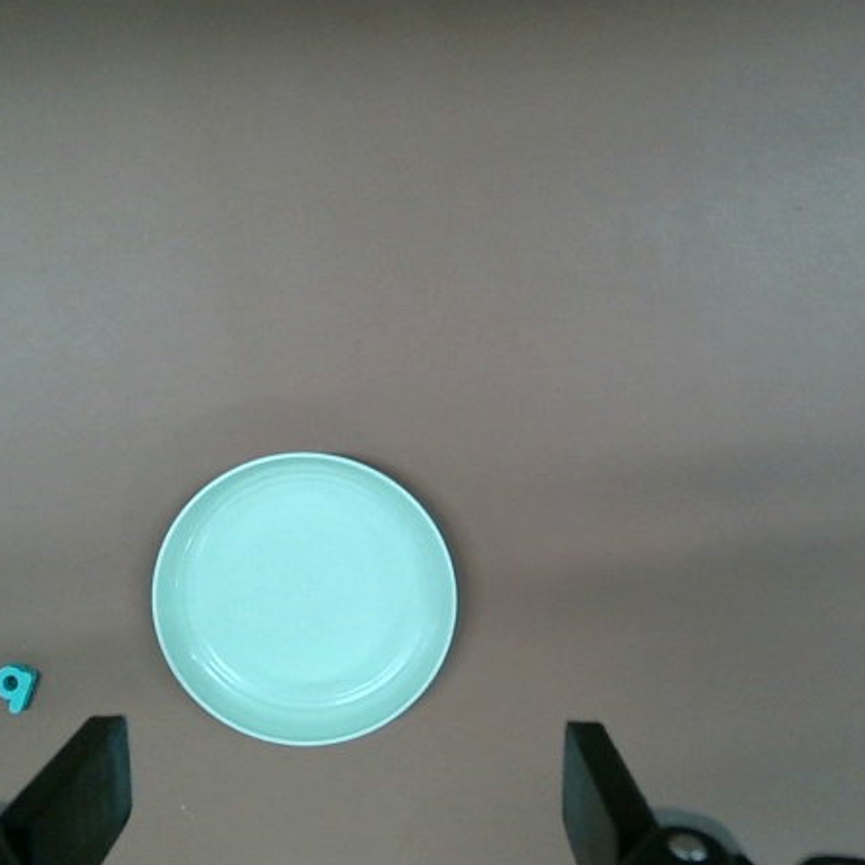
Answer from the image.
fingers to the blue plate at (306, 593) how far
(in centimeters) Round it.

Distance from the claw tips to the blue plate is estimated at 35 cm.

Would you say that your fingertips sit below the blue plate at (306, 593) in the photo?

Yes.

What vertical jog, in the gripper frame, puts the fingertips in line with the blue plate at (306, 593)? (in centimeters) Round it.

For the arm to point straight at the blue plate at (306, 593), its up/down shift in the gripper's frame is 7 cm down.

